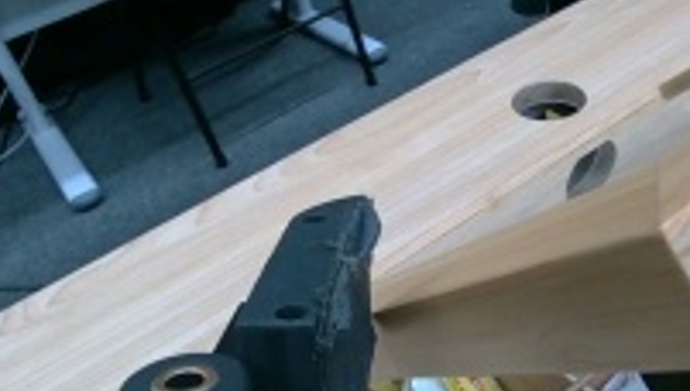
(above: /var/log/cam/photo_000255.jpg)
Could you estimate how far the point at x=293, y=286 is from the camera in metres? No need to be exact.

About 0.1m.

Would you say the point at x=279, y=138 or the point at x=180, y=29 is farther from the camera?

The point at x=180, y=29.

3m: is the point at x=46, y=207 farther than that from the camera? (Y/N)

N.

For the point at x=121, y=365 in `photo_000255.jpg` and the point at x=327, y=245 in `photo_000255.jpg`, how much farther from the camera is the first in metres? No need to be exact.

About 0.3m.

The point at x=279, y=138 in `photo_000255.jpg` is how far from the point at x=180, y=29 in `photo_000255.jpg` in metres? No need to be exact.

About 0.7m.

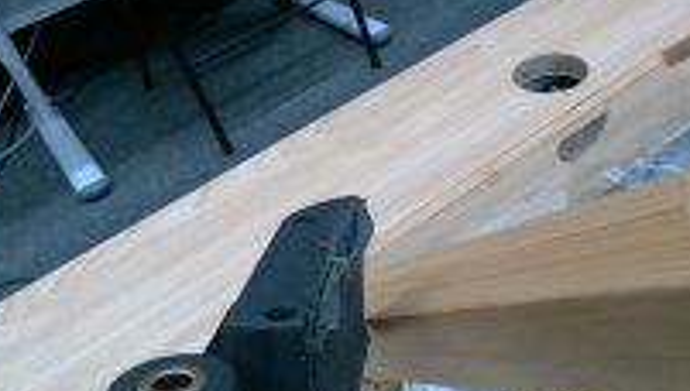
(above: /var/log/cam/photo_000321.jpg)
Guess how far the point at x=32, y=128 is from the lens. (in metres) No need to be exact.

About 2.0m.

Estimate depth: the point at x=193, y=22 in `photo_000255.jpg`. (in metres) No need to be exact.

About 2.3m.

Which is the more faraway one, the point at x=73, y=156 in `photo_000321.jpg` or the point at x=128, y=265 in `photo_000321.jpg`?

The point at x=73, y=156 in `photo_000321.jpg`.

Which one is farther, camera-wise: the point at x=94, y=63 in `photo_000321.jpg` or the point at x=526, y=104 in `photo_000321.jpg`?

The point at x=94, y=63 in `photo_000321.jpg`.

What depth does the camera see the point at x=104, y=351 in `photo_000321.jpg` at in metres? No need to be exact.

About 0.4m.

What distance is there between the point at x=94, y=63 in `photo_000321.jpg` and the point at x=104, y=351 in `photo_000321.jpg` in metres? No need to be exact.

About 1.9m.

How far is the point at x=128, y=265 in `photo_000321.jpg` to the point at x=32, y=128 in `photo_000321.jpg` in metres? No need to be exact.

About 1.7m.

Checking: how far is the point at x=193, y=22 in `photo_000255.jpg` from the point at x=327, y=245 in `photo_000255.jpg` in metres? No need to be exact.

About 2.3m.

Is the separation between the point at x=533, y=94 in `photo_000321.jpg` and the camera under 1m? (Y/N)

Y.

